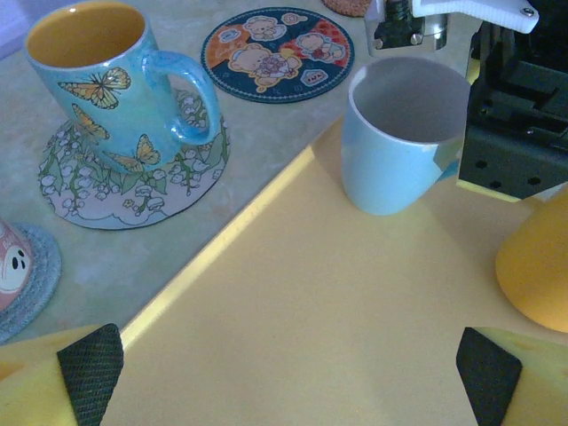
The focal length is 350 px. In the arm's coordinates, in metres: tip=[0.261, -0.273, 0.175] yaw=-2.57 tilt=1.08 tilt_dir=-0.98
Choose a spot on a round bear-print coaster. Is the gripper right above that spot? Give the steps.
Round bear-print coaster: at (278, 53)
Going straight down, the gripper lands at: (292, 387)
Gap right in the image: about -0.021 m
Gap up in the image: about 0.354 m
Image right, in the arm's axes = (cos(yaw), sin(yaw)) = (cos(-2.57), sin(-2.57)) = (-0.841, -0.541)
Image up, in the arm's axes = (-sin(yaw), cos(yaw)) = (0.541, -0.841)
Move = gap right * image right + gap up * image up = -0.021 * (-0.841, -0.541) + 0.354 * (0.541, -0.841) = (0.209, -0.286) m
New position = tip + move = (0.261, -0.273) + (0.209, -0.286) = (0.470, -0.559) m
Distance to move = sqrt(0.209^2 + (-0.286)^2) = 0.354 m
Lined up (within 0.02 m)? 0.354 >= 0.02, so no
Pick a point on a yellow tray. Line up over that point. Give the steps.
Yellow tray: at (311, 293)
Going straight down, the gripper lands at: (292, 387)
Gap right in the image: about 0.013 m
Gap up in the image: about 0.064 m
Image right, in the arm's axes = (cos(yaw), sin(yaw)) = (cos(-2.57), sin(-2.57)) = (-0.841, -0.541)
Image up, in the arm's axes = (-sin(yaw), cos(yaw)) = (0.541, -0.841)
Move = gap right * image right + gap up * image up = 0.013 * (-0.841, -0.541) + 0.064 * (0.541, -0.841) = (0.024, -0.061) m
New position = tip + move = (0.261, -0.273) + (0.024, -0.061) = (0.285, -0.334) m
Distance to move = sqrt(0.024^2 + (-0.061)^2) = 0.066 m
Lined up before the move (within 0.02 m)? 0.066 >= 0.02, so no
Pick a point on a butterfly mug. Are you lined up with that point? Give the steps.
Butterfly mug: at (106, 80)
Going straight down, the gripper lands at: (292, 387)
Gap right in the image: about -0.125 m
Gap up in the image: about 0.171 m
Image right, in the arm's axes = (cos(yaw), sin(yaw)) = (cos(-2.57), sin(-2.57)) = (-0.841, -0.541)
Image up, in the arm's axes = (-sin(yaw), cos(yaw)) = (0.541, -0.841)
Move = gap right * image right + gap up * image up = -0.125 * (-0.841, -0.541) + 0.171 * (0.541, -0.841) = (0.198, -0.076) m
New position = tip + move = (0.261, -0.273) + (0.198, -0.076) = (0.459, -0.349) m
Distance to move = sqrt(0.198^2 + (-0.076)^2) = 0.212 m
Lined up (within 0.02 m)? 0.212 >= 0.02, so no
